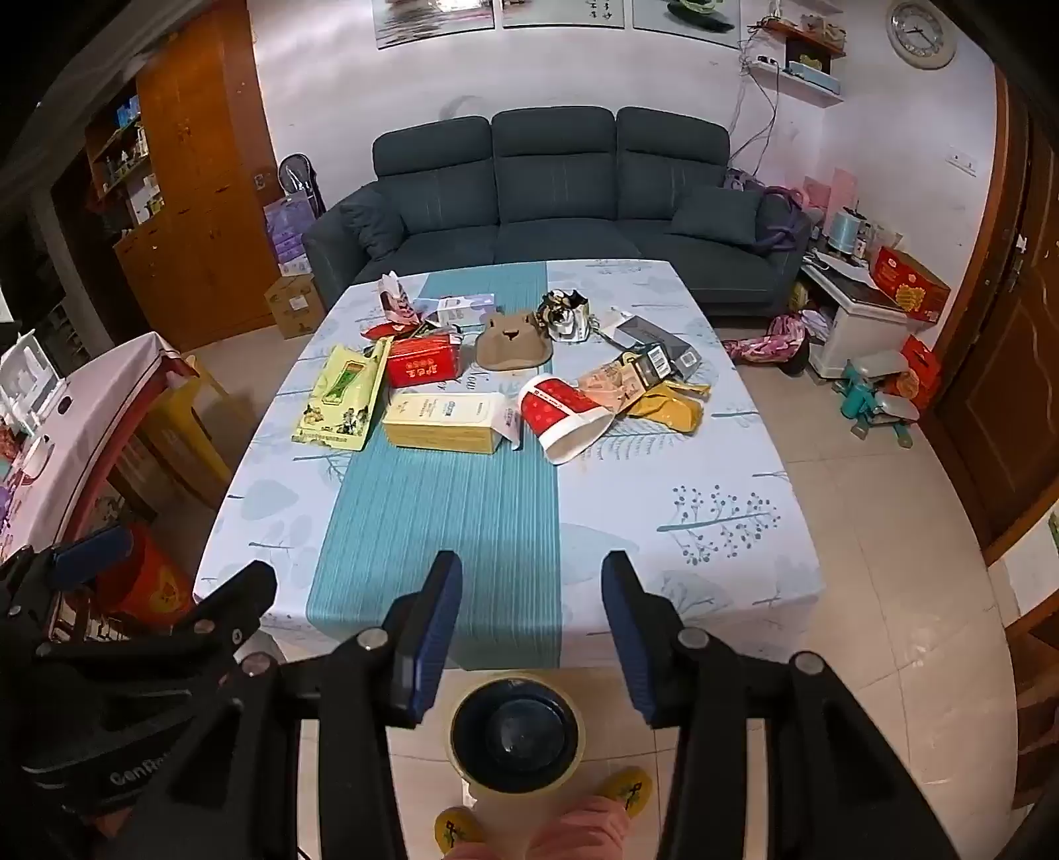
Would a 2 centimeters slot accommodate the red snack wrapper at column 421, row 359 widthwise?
no
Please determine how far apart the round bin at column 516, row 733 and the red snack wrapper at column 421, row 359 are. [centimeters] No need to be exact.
About 81 centimeters.
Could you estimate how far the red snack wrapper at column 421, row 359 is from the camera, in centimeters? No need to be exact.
48 centimeters, roughly.
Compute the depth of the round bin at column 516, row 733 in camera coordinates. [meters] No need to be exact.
Somewhere near 0.76 meters.
